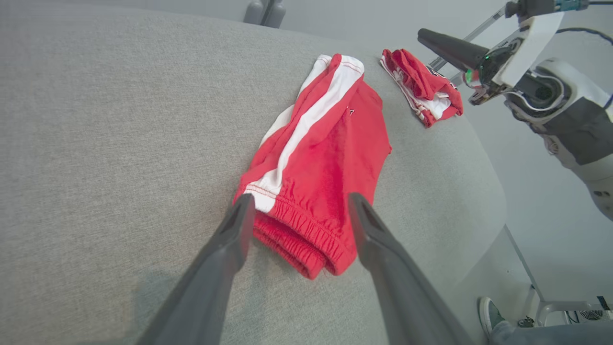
Find out if point 511,24 is farther than 2 meters from the camera
Answer in JSON.
=> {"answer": false}
Point 495,85 vs point 146,168: how much deeper into the scene is the first, in m? Answer in JSON.
=> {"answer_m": 0.061}
Is point 119,244 less than 0.099 meters out from the lens? Answer in JSON.
=> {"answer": false}
Depth to point 435,117, please. I need it in m. Answer in JSON.
=> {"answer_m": 0.471}
Who's farther from the camera here, point 55,168 or point 432,201? Answer in JSON.
=> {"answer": "point 432,201"}
